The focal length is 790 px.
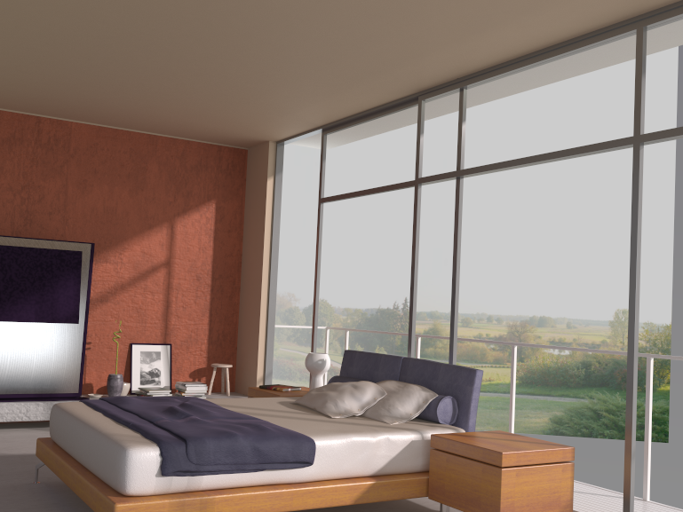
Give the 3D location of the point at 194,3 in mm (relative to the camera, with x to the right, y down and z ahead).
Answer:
(-913, -1578, 4948)

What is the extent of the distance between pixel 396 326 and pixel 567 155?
2044 centimetres

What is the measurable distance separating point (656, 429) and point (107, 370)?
20.2 metres

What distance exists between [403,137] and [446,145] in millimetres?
1419

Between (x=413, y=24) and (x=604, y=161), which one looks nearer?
(x=413, y=24)

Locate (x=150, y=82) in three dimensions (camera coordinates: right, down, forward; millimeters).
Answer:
(-1631, -1487, 6775)

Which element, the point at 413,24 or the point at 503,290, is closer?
the point at 413,24

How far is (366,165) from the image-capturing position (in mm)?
25973

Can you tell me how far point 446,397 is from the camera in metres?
5.19

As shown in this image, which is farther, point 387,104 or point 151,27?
point 387,104

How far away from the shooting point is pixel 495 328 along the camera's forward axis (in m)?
25.0

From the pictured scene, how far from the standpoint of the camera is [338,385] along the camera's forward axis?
562 cm

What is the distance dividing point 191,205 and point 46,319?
2.12 m

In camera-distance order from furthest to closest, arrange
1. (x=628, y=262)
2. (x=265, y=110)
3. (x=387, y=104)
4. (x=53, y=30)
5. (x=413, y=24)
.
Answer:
(x=628, y=262) → (x=265, y=110) → (x=387, y=104) → (x=53, y=30) → (x=413, y=24)

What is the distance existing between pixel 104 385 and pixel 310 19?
5002mm

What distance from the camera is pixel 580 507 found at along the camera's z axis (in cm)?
511

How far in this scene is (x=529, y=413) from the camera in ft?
80.8

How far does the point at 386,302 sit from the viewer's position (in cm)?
2554

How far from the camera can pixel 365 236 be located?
25792 millimetres

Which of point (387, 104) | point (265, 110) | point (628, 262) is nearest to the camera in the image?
point (387, 104)

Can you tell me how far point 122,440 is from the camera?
4082mm

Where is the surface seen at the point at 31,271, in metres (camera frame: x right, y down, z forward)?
(-3.02, 0.15, 7.72)

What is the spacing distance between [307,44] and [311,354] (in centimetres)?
261
